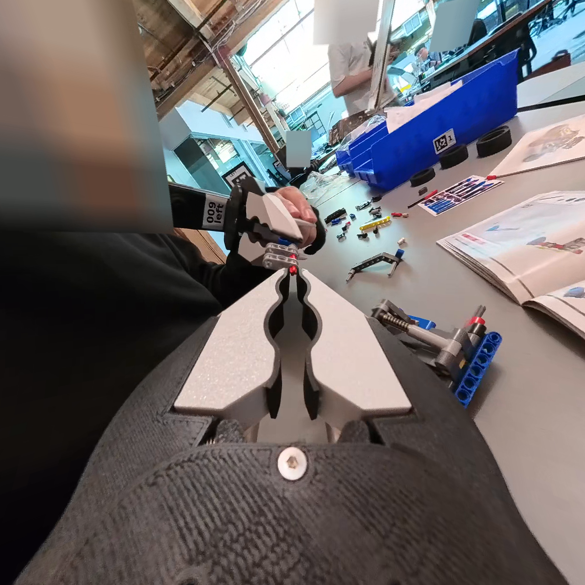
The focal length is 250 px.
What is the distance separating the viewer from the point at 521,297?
0.571 feet

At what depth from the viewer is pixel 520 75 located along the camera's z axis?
2384 millimetres

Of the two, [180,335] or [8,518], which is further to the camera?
[180,335]

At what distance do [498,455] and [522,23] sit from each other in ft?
12.604

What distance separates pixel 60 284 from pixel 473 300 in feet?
1.131

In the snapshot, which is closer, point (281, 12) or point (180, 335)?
point (180, 335)

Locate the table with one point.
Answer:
(443, 272)

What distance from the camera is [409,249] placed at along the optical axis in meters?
0.312

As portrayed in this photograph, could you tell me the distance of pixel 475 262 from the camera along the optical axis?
217 mm

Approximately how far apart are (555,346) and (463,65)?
3.754m

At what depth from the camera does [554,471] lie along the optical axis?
0.107 meters

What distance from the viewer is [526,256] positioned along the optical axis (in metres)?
0.185

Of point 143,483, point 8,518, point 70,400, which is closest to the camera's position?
point 143,483

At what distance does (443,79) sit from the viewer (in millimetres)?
2917

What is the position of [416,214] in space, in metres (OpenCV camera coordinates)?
(0.191, -0.120, 0.380)

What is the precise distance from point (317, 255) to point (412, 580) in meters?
0.457

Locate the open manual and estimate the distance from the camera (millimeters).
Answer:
(519, 253), 191 millimeters

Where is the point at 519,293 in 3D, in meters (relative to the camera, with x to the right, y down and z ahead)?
(0.162, 0.001, 0.175)

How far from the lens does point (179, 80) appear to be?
434.1 centimetres
